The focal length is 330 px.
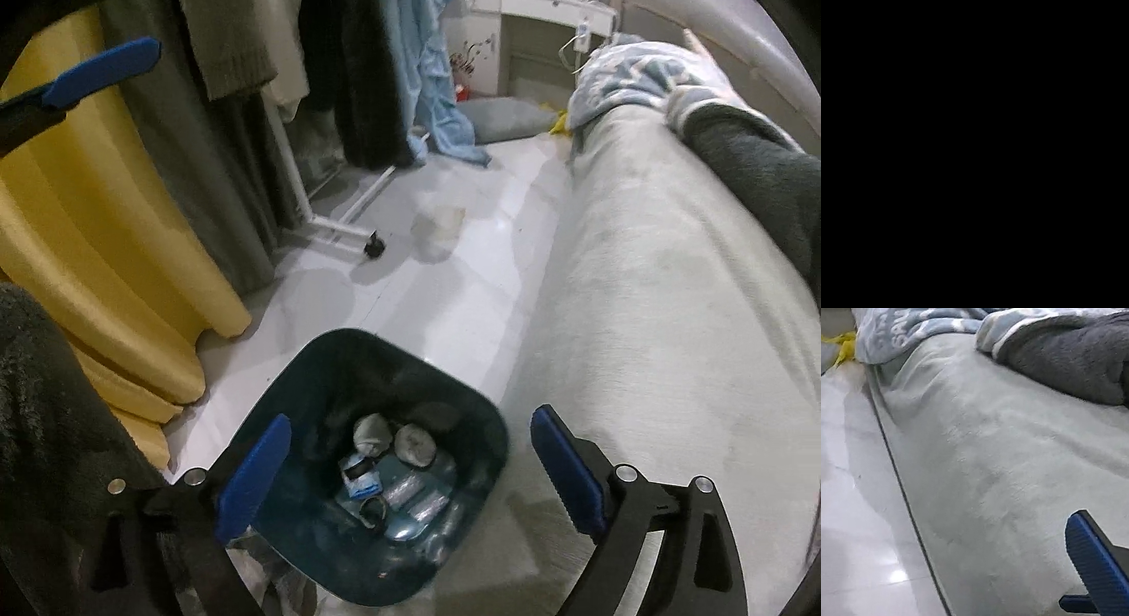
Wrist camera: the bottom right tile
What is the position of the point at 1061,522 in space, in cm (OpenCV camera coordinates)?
(9.4, 6.6, 34.1)

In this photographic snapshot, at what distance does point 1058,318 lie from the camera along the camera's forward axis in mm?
526

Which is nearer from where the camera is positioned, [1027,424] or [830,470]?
[1027,424]

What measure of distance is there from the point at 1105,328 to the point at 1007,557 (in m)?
0.396

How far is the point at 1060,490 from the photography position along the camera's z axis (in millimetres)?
366

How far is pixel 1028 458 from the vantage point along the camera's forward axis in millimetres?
406

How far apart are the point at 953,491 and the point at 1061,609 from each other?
0.866ft

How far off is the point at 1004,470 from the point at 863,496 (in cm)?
54.6

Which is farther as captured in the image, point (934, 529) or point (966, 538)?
point (934, 529)

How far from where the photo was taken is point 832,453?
36.84 inches

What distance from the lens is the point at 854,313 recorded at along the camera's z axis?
1.223 meters

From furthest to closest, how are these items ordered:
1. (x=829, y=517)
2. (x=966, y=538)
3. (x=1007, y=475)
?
(x=829, y=517)
(x=966, y=538)
(x=1007, y=475)

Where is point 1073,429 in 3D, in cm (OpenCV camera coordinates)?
(13.8, -4.3, 44.5)

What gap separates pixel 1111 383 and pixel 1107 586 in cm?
48.8

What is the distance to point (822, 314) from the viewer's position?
1.496 m

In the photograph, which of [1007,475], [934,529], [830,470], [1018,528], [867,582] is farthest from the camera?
[830,470]

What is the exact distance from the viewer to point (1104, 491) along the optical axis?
14.10 inches

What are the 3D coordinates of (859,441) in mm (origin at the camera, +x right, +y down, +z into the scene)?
(-368, -61, 1007)

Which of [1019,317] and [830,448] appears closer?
[1019,317]

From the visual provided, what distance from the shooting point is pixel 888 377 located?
898mm

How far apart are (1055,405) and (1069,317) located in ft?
0.587

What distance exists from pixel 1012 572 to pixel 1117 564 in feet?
0.995

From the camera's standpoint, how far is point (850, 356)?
139.3 cm
